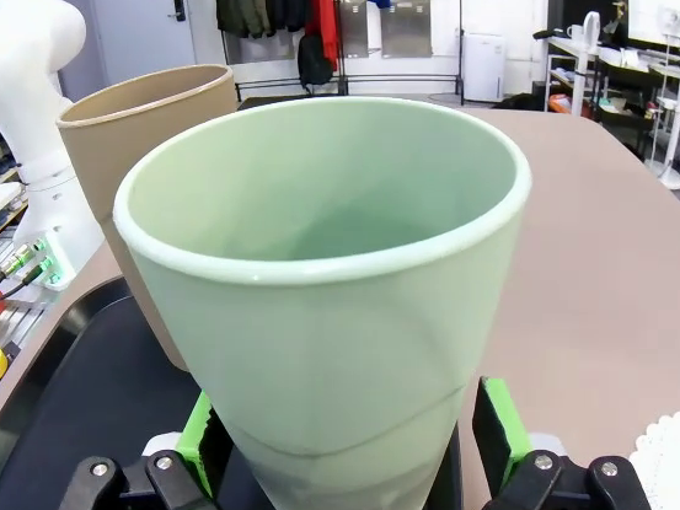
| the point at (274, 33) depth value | 334cm |
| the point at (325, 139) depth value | 12cm |
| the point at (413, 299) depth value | 6cm |
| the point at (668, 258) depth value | 30cm |
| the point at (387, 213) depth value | 12cm |
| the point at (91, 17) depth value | 347cm |
